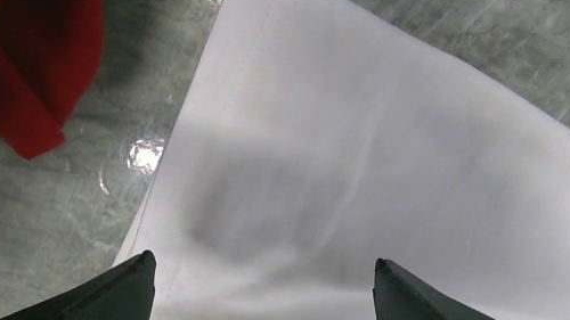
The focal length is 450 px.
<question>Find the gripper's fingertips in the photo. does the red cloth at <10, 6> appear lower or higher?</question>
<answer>higher</answer>
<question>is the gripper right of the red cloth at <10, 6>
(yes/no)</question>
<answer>yes</answer>
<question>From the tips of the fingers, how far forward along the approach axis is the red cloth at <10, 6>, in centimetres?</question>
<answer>2.5</answer>
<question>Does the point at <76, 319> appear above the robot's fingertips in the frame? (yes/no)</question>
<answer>no</answer>
